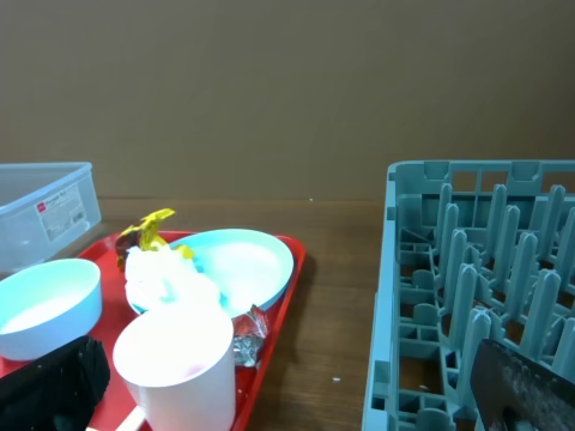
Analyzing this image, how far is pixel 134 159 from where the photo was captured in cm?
68.2

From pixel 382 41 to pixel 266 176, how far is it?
0.868ft

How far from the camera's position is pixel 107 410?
0.304m

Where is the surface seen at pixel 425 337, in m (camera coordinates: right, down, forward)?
(0.118, 0.103, 0.330)

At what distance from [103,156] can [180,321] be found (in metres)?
0.517

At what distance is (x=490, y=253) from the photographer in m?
0.426

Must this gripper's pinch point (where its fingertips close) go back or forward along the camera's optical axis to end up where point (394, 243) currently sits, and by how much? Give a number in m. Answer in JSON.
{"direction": "forward", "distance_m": 0.216}

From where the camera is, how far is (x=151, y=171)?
2.252ft

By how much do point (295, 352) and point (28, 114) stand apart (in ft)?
2.161

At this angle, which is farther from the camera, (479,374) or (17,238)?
(17,238)

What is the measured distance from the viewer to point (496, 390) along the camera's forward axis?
0.085 m

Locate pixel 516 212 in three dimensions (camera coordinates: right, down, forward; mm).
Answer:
(206, -3, 347)

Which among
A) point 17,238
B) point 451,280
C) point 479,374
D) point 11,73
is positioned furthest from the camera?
point 11,73

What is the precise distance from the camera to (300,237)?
52.8cm

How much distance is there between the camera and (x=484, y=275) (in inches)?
15.57

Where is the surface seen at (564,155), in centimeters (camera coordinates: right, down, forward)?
(37.9, -8.3, 52.7)

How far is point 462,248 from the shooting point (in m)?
0.327

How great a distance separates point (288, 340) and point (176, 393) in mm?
153

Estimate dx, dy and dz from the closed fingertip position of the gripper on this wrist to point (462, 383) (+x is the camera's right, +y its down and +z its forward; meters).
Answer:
(0.118, 0.078, 0.164)

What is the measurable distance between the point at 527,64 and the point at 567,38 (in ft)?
0.154

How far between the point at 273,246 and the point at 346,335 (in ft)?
0.517

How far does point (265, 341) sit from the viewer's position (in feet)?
1.101

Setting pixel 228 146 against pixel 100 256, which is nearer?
pixel 100 256

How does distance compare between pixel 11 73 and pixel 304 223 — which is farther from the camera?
pixel 11 73

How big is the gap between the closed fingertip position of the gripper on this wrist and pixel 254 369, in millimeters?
248

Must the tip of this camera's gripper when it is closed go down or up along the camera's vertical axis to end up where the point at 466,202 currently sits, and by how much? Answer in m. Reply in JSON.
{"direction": "up", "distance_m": 0.050}

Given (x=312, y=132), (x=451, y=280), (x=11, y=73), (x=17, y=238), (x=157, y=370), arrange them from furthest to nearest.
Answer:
(x=11, y=73)
(x=312, y=132)
(x=17, y=238)
(x=451, y=280)
(x=157, y=370)
